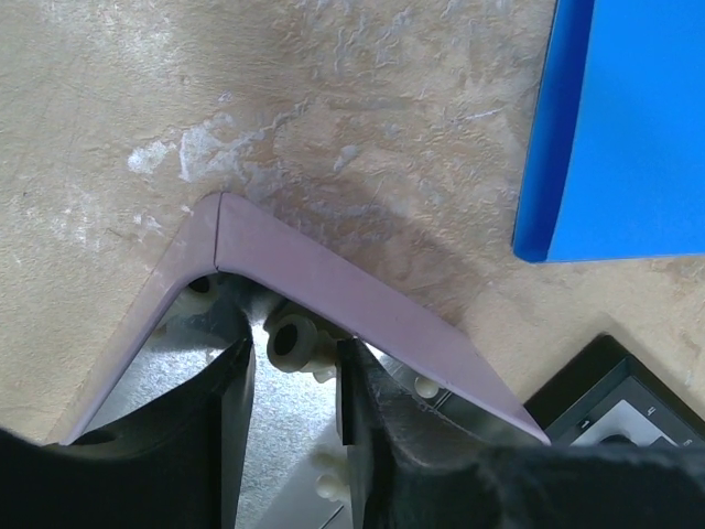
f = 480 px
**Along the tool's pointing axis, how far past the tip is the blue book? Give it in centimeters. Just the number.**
3.0

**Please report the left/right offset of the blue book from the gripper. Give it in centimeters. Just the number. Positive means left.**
-10.2

